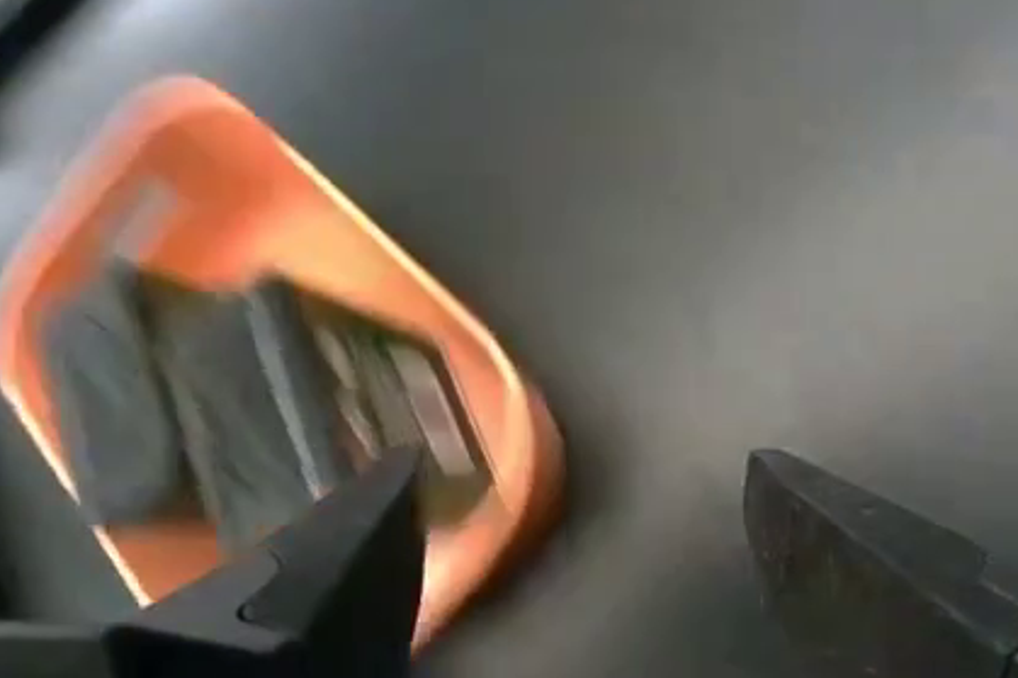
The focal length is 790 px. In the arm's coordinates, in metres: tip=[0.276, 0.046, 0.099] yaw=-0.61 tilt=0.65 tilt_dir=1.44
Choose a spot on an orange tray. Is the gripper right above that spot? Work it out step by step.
Orange tray: pixel (249, 217)
Spot straight below the gripper: (667, 502)
Offset right in the image ≈ -0.122 m
Offset up in the image ≈ 0.088 m
Image right, in the arm's axes = (cos(yaw), sin(yaw)) = (cos(-0.61), sin(-0.61)) = (0.820, -0.573)
Image up, in the arm's axes = (-sin(yaw), cos(yaw)) = (0.573, 0.820)
Move = offset right · image right + offset up · image up = -0.122 · (0.820, -0.573) + 0.088 · (0.573, 0.820) = (-0.050, 0.142) m
Goal = tip + move = (0.276, 0.046) + (-0.050, 0.142) = (0.226, 0.188) m
Length of the move = √((-0.050)² + 0.142²) = 0.151 m
Lined up (within 0.02 m)? 0.151 ≥ 0.02, so no
